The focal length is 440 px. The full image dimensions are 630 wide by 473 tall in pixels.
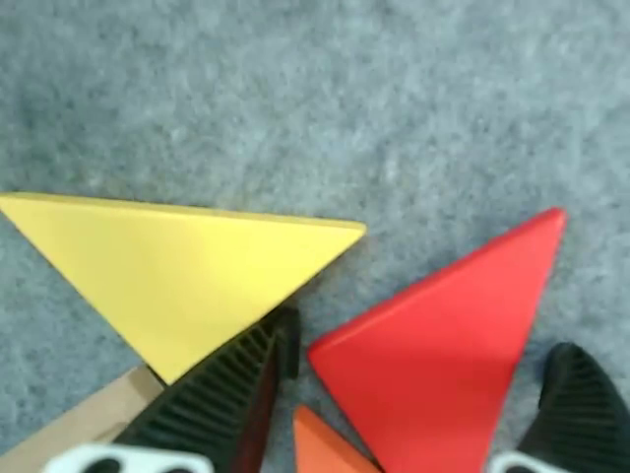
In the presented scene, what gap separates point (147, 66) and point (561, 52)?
91mm

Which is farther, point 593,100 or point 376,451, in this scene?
point 376,451

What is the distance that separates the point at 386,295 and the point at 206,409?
0.159 feet

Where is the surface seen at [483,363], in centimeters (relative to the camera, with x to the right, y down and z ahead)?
(3.6, 2.9, 10.3)

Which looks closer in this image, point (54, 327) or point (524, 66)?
point (524, 66)

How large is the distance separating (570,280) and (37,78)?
0.449ft

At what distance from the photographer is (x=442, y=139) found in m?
0.098

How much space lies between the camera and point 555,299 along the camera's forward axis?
0.102 m

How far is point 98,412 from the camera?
12.4 centimetres

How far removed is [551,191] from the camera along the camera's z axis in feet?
0.317

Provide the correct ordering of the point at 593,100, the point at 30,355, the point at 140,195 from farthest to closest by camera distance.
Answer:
the point at 30,355
the point at 140,195
the point at 593,100

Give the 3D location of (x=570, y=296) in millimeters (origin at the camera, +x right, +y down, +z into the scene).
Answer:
(56, 14, 101)

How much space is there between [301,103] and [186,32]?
31 mm

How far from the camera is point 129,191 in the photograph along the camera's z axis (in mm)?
114

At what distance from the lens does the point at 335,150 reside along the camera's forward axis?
0.102 metres

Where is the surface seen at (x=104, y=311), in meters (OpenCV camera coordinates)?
(-0.057, 0.019, 0.115)

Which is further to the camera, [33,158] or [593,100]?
[33,158]

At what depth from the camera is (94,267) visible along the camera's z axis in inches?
4.40

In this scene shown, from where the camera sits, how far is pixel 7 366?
0.136 meters

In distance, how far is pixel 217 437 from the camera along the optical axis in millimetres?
80

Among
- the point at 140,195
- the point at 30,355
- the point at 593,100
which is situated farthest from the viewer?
the point at 30,355

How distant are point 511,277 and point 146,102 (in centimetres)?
9.3

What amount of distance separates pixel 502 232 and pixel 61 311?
121 millimetres
